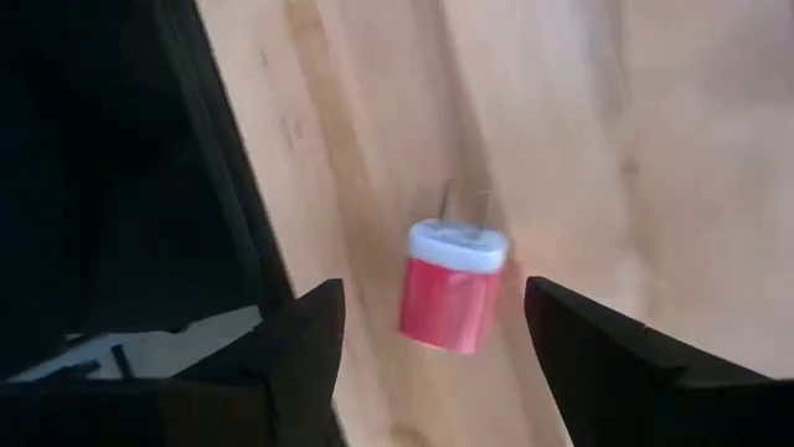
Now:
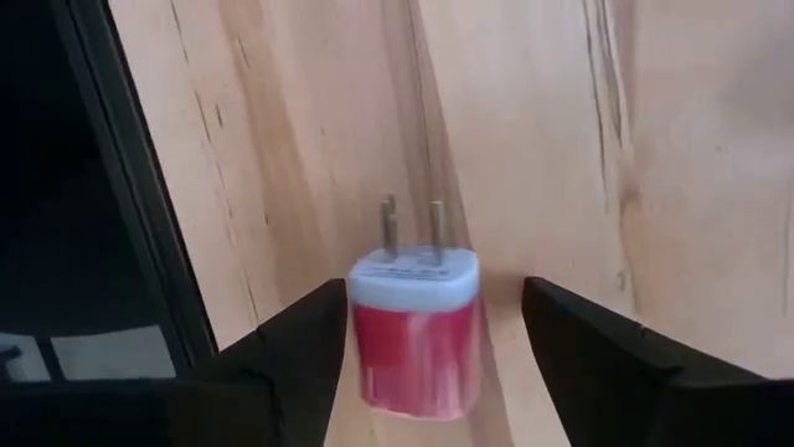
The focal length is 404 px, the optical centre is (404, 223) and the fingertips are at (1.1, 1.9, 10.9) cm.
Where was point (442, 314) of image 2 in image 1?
[474, 276]
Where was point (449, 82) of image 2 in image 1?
[482, 96]
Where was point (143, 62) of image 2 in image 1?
[240, 94]
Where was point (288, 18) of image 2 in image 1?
[350, 52]
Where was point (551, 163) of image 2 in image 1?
[565, 149]
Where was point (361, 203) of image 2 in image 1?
[415, 192]
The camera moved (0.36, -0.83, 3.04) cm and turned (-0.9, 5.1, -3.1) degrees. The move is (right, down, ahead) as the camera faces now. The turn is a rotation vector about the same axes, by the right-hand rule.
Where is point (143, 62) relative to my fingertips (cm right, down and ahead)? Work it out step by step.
Same point in image 1: (240, 94)
Lens distortion: small
Without the rotation = (240, 94) rotated by (0.9, -5.1, 3.1) degrees = (203, 71)
Disparity in x = 203 − 143 = 60 px
Pixels from centre = 203 − 404 = -201 px
Depth = (focal length × move right − pixels from centre × move ahead) / disparity = (404 × 0.36 − (-201) × 3.04) / 60 = (145.44 − (-611.04)) / 60 = 756.48 / 60 = 12.6 cm
Right of the camera ≈ -8.3 cm
Down from the camera ≈ -5.1 cm
Offset = (right, down, depth) − fingertips = (-8.3, -5.1, 12.6) − (1.1, 1.9, 10.9) = (-9.4, -7.0, 1.7) cm
If I closed now, would that point be between the fingertips? no
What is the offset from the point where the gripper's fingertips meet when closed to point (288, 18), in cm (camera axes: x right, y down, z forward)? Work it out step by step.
Same point in image 1: (350, 52)
Lens distortion: small
Without the rotation = (350, 52) rotated by (0.9, -5.1, 3.1) degrees = (322, 38)
Disparity in x = 322 − 288 = 34 px
Pixels from centre = 322 − 404 = -82 px
Depth = (focal length × move right − pixels from centre × move ahead) / disparity = (404 × 0.36 − (-82) × 3.04) / 34 = (145.44 − (-249.28)) / 34 = 394.72 / 34 = 11.6 cm
Right of the camera = (x − centre x) × depth / focal length = (288 − 404) × 11.6 / 404 = -3.3 cm
Down from the camera = (y − centre y) × depth / focal length = (18 − 223) × 11.6 / 404 = -5.9 cm
Offset = (right, down, depth) − fingertips = (-3.3, -5.9, 11.6) − (1.1, 1.9, 10.9) = (-4.4, -7.8, 0.7) cm
If I closed now, would that point be between the fingertips? no
